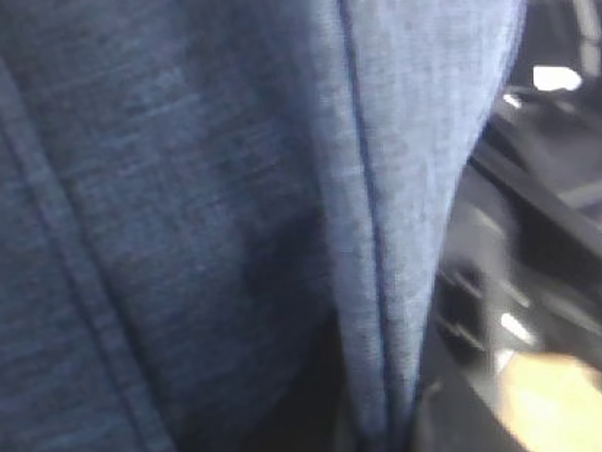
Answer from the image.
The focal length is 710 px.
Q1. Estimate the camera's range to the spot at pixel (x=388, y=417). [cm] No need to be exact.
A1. Roughly 9 cm from the viewpoint.

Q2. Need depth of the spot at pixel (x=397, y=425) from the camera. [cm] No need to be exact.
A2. The depth is 9 cm.

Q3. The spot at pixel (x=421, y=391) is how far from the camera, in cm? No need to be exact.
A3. 9 cm, roughly.

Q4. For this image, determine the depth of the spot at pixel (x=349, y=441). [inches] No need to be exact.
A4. I'd say 3 in.

